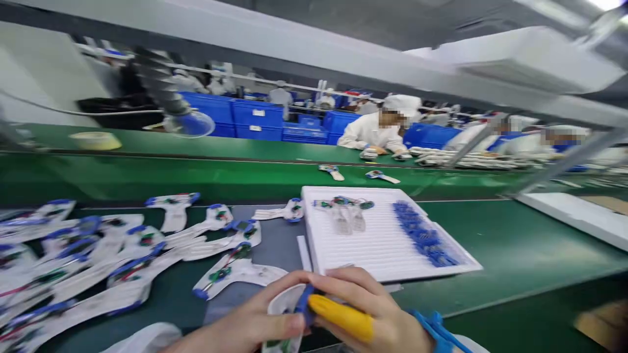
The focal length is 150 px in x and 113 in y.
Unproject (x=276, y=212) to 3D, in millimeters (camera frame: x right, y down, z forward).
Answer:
(-91, 132, 440)

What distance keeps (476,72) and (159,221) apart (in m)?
0.813

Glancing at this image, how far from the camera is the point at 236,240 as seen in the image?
13.52 inches

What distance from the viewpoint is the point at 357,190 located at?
1.797 ft

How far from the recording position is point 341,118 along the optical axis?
188.1 cm

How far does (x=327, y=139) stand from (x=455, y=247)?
2020 millimetres

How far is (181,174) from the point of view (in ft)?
2.846

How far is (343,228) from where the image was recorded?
398 mm

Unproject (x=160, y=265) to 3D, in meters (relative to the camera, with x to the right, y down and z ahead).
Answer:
(-0.280, 0.219, 0.288)

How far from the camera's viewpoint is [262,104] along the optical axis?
1744mm

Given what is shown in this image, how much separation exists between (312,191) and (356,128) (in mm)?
939

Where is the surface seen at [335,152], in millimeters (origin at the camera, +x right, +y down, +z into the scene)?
(223, -283, 1244)

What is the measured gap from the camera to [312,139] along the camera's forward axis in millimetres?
2104

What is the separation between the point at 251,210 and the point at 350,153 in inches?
39.92

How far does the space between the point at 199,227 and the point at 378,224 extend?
1.534ft

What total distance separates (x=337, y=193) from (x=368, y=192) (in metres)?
0.121

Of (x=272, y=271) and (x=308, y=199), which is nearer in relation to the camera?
(x=272, y=271)

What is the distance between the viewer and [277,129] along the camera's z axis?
1.936 metres

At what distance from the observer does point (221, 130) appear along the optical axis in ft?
6.029
